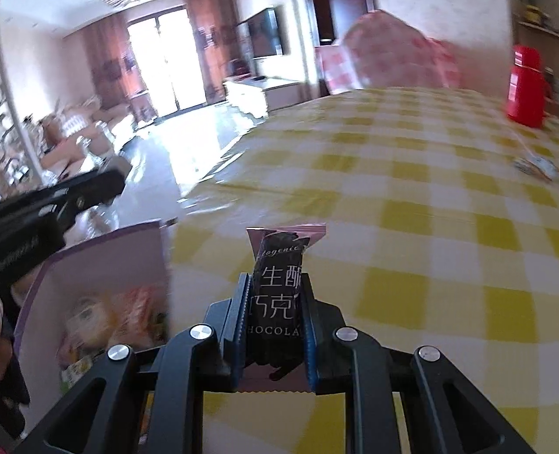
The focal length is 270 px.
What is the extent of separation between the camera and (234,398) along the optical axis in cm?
15.7

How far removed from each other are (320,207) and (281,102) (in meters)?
3.023

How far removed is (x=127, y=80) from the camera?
154.26 inches

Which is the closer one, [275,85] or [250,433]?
[250,433]

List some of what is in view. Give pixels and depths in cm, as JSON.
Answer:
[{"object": "dark chocolate bar", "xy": [276, 297], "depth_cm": 10.1}, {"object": "purple box", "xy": [107, 275], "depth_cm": 39.0}]

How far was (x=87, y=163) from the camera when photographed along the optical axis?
1.991 metres

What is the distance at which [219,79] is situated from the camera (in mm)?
4586

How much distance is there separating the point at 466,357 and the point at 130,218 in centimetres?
225.0

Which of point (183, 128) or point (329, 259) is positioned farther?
point (183, 128)

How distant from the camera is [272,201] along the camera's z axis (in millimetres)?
339

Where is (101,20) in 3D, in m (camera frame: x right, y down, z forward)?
(-3.298, -3.770, 3.036)

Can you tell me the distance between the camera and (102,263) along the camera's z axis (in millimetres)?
380

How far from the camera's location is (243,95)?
355.8 cm

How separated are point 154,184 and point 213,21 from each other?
12.524 ft

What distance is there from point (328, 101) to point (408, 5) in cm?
124.2

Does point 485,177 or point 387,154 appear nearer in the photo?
point 485,177

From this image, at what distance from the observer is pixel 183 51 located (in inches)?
159.96

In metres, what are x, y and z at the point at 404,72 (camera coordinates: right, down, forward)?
(0.617, -0.744, 1.056)
